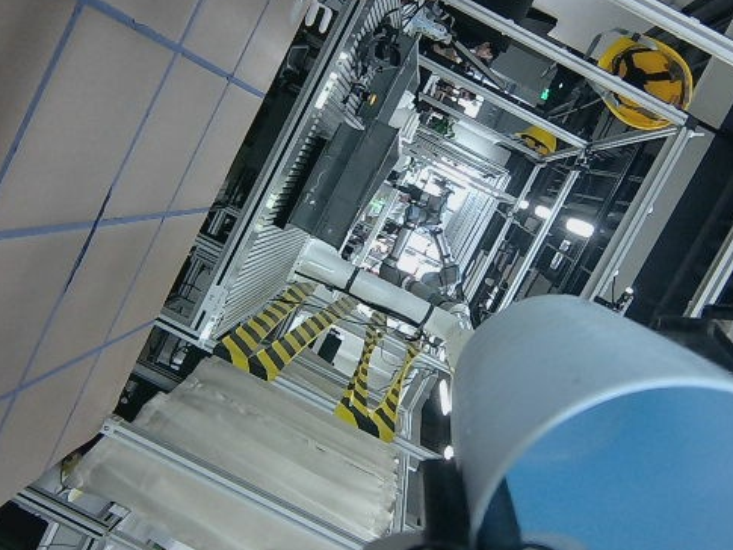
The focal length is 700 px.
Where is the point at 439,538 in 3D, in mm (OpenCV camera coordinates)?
(12, 44, 118)

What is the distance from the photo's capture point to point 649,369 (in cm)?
12.7

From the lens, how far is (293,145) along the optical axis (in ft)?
6.09

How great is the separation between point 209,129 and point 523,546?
1.06 meters

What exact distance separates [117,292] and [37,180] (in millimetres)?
406

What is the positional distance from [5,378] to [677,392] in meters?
0.87

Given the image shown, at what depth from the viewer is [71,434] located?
1.25 meters

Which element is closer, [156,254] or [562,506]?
[562,506]

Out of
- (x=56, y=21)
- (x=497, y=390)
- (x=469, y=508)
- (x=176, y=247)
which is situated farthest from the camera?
(x=176, y=247)

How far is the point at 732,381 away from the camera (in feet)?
0.41

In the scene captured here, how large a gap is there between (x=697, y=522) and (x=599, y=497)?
1.04 inches

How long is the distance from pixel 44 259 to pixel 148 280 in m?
0.41

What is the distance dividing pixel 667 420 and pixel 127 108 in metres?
0.75

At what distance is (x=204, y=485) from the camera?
237.9cm

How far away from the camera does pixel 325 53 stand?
1805mm

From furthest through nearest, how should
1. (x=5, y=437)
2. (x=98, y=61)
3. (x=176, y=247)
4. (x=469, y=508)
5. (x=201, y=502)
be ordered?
(x=201, y=502) → (x=176, y=247) → (x=5, y=437) → (x=98, y=61) → (x=469, y=508)

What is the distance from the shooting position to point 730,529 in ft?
0.53

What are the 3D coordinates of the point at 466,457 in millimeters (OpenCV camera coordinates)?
(20, 37, 143)

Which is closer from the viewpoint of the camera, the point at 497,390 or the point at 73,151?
the point at 497,390

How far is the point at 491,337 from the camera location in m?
0.18

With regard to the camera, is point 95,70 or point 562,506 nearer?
point 562,506

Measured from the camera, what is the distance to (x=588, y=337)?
0.495ft

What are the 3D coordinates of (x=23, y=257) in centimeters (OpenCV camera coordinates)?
(-36.3, -1.9, 76.3)
